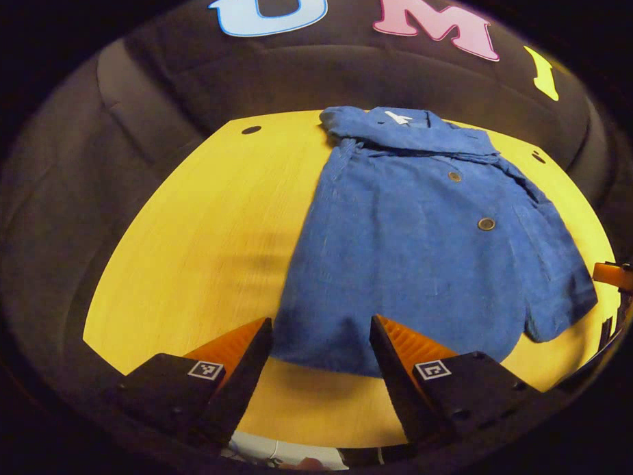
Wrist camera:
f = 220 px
Of point 476,276 and point 373,333, nearest the camera position is point 373,333.
Point 154,339 lies at roughly 0.177m from the camera.
The estimated depth of point 234,365 from the camera is 0.080m.
Of point 246,261 and point 280,309, the more remote from the camera is point 246,261.
